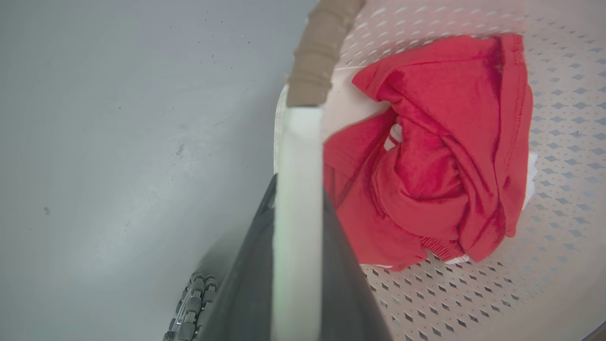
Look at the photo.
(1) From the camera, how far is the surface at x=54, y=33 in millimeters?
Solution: ~322 millimetres
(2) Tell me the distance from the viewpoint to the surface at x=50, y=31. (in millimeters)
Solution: ~322 millimetres
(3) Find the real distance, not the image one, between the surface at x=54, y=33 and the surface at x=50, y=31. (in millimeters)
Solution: ~8 millimetres
